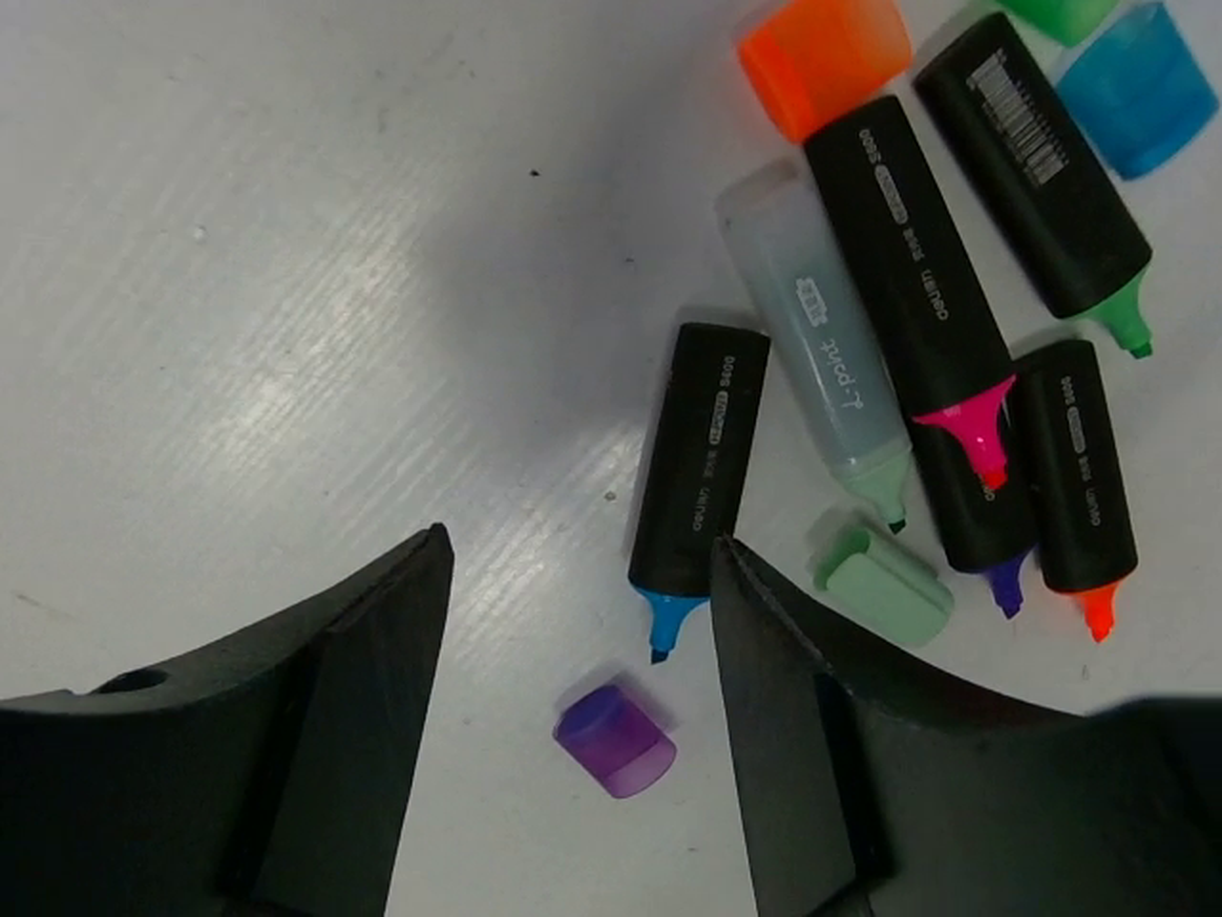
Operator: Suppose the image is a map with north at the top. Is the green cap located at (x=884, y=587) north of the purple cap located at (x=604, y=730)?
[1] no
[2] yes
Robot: [2] yes
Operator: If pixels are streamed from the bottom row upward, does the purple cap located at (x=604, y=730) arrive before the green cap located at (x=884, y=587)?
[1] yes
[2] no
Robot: [1] yes
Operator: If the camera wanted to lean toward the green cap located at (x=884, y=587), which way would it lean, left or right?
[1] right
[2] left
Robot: [1] right
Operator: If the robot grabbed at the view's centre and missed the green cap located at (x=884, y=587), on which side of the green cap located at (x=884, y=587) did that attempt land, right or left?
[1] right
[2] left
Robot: [2] left
